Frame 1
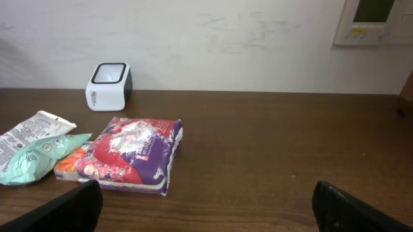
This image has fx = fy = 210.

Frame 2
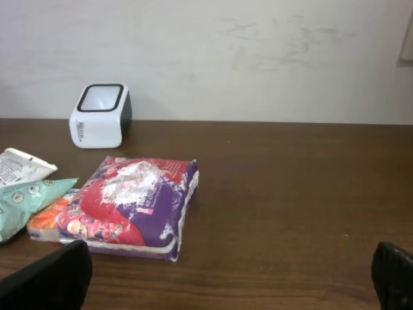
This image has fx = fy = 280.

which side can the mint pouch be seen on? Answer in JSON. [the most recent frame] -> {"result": "left"}
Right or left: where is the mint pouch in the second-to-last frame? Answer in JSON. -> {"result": "left"}
